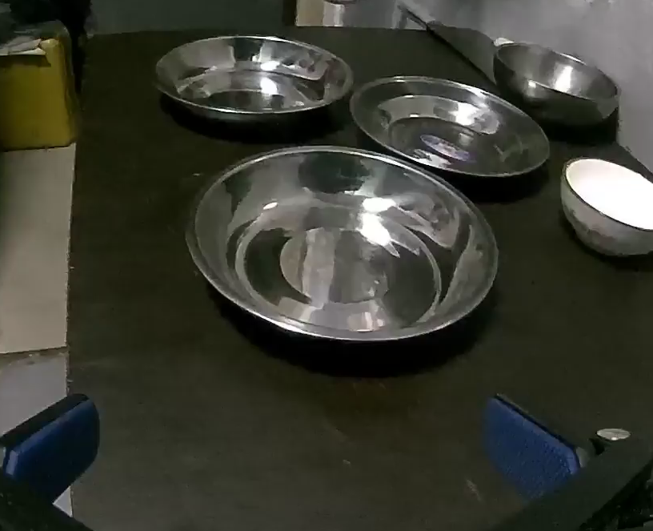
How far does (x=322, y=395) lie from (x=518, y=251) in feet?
0.551

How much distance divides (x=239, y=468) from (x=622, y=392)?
18.3 cm

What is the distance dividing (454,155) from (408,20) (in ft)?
1.837

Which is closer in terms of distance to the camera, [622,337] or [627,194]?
[622,337]

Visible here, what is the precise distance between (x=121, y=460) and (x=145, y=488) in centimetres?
1.6

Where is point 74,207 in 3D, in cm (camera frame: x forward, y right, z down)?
(33.6, -15.0, -3.5)

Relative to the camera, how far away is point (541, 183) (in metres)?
0.430

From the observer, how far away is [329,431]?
0.754 feet

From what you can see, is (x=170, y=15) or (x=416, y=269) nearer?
(x=416, y=269)

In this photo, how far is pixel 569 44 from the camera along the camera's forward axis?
0.566 meters

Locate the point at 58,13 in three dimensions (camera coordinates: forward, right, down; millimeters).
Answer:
(1609, -825, -784)

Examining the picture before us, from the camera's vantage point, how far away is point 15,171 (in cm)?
168.0

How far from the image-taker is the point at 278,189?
0.350 meters

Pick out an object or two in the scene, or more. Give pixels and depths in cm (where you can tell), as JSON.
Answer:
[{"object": "steel bowl", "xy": [555, 82]}, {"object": "dark table", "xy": [285, 464], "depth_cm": 21.4}, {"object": "open doorway", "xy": [44, 23], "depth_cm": 158.2}]

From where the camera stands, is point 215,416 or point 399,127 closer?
point 215,416

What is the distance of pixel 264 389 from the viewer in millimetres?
243

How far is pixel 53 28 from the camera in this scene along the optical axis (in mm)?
1585

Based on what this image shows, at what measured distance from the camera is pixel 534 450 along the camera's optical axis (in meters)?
0.109
